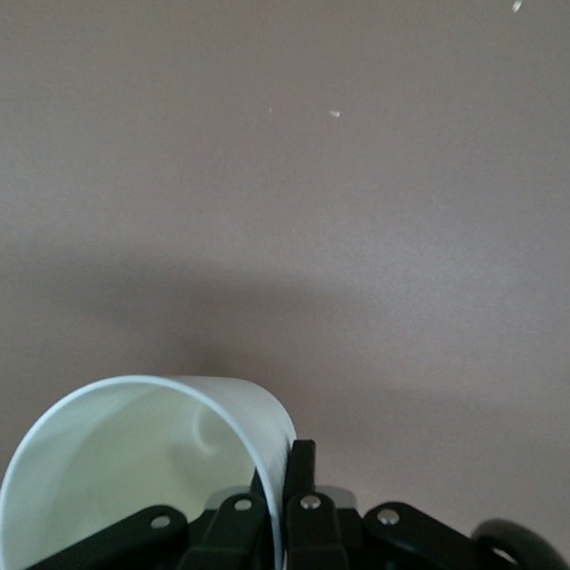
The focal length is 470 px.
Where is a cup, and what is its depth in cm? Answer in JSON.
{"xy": [130, 443], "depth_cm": 18.1}
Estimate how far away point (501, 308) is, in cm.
28.1
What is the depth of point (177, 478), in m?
0.20
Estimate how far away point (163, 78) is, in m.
0.28
